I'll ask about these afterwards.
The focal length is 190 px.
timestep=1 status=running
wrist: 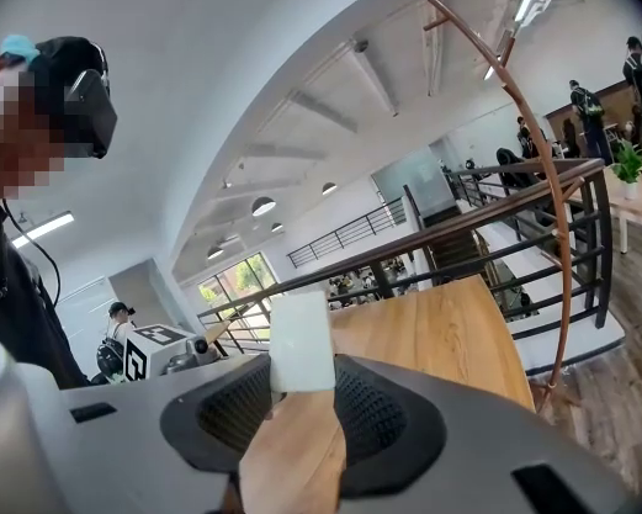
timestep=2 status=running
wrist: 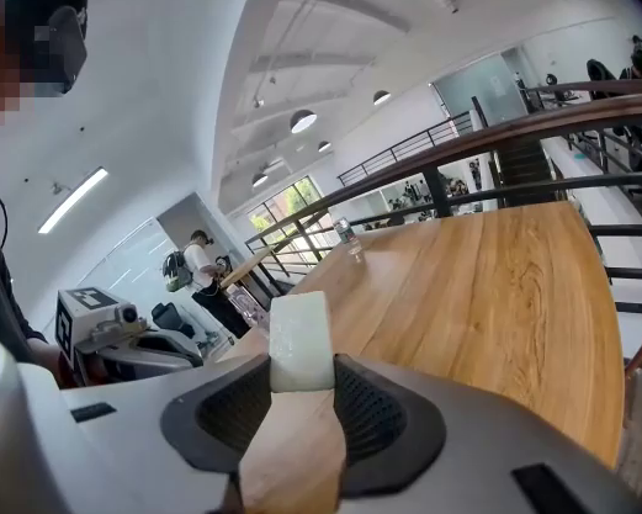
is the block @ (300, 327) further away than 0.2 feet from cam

yep

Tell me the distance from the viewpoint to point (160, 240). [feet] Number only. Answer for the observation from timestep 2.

8.0

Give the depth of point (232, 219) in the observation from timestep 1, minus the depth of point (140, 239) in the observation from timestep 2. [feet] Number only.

9.7

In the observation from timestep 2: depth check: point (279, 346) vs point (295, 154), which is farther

point (295, 154)

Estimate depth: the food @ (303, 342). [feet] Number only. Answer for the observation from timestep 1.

0.3

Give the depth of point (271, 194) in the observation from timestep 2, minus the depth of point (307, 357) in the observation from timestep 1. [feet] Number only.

17.8

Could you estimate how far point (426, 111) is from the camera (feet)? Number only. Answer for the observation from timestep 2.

12.4

